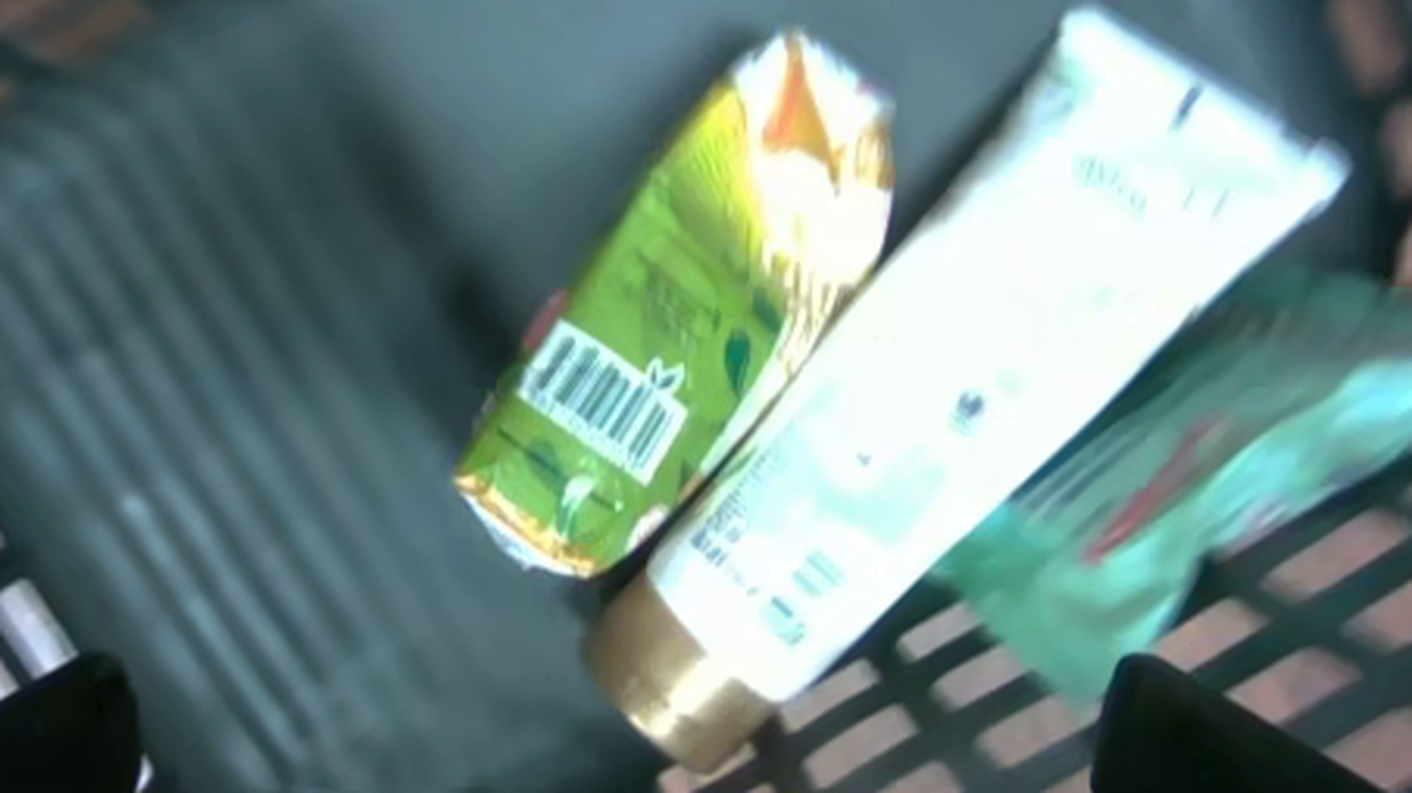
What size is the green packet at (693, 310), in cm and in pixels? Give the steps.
Physical span: about 14.2 cm
Endpoints: (516, 556), (860, 81)
Span in pixels = sqrt((860 - 516)^2 + (556 - 81)^2) = 586 px
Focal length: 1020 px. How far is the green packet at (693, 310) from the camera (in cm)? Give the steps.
Depth = focal length * physical span / span in pixels = 1020 * 14.2 / 586 = 24.7 cm
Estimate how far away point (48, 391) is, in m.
0.269
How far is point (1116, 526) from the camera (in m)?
0.240
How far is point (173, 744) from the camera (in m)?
0.276
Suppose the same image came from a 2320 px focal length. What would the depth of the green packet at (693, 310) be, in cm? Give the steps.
Depth = focal length * physical span / span in pixels = 2320 * 14.2 / 586 = 56.2 cm
